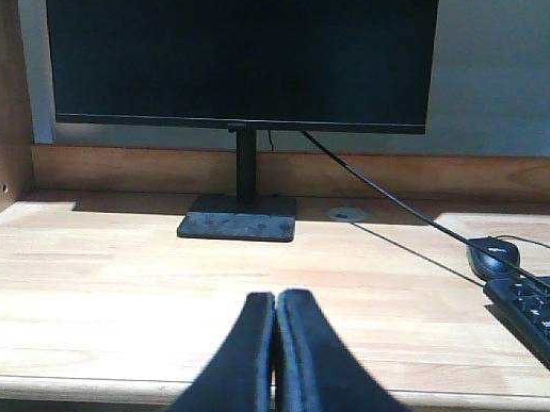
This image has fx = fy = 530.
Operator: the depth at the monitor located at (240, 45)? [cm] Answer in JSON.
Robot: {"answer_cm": 73.2}
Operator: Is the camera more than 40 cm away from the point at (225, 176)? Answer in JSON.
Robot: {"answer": true}
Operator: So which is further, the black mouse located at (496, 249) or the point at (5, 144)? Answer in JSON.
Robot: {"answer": "point at (5, 144)"}
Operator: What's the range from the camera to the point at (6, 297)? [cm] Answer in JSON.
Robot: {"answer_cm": 60.7}
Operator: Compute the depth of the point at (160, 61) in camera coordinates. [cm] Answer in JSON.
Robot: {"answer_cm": 74.4}
